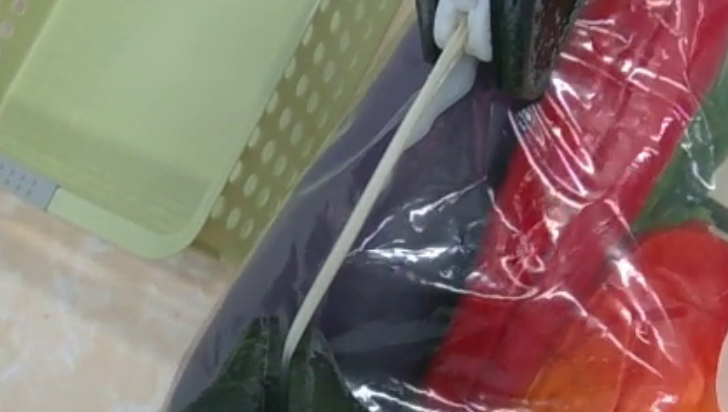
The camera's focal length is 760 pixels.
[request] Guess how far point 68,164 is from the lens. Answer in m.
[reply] 0.383 m
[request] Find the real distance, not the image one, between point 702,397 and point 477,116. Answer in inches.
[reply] 2.7 in
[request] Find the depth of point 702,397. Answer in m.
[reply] 0.150 m
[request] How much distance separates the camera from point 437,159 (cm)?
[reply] 15.2 cm
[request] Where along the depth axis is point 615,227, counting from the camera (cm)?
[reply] 15.0 cm
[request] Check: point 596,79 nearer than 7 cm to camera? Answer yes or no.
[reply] No
